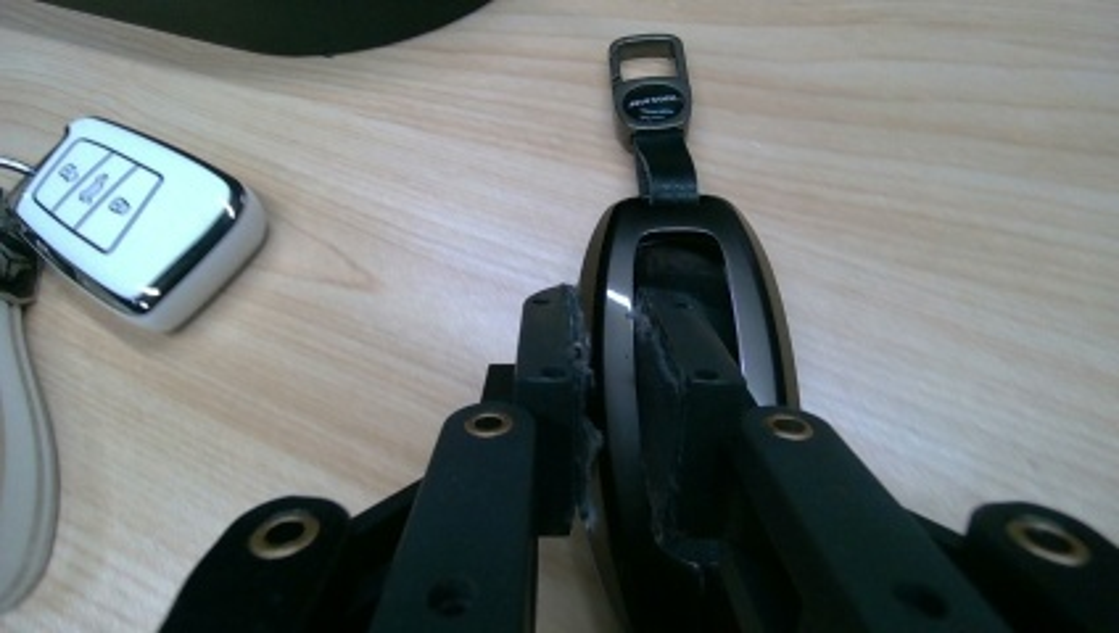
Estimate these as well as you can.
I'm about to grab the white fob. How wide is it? Roughly 1.5 inches.
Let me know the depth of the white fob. Roughly 5.2 inches.
